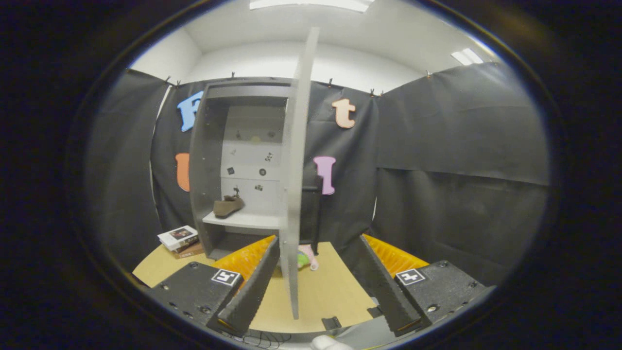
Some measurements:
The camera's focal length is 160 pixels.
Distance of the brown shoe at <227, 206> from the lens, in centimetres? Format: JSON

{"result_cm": 60}

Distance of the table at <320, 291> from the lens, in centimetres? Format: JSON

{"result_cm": 52}

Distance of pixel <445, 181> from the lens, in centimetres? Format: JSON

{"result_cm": 72}

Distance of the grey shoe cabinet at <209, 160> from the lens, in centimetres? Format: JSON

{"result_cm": 60}

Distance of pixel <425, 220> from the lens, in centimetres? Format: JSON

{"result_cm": 83}

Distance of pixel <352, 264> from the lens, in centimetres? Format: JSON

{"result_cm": 139}

